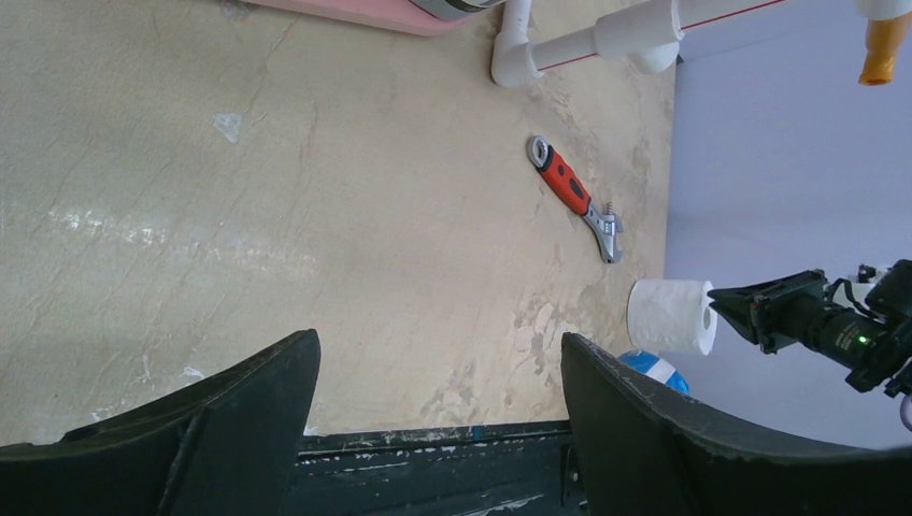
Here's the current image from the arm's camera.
Input: What's the fingertip-to-target distance if the target is the wrench (millimetres)?
Output: 408
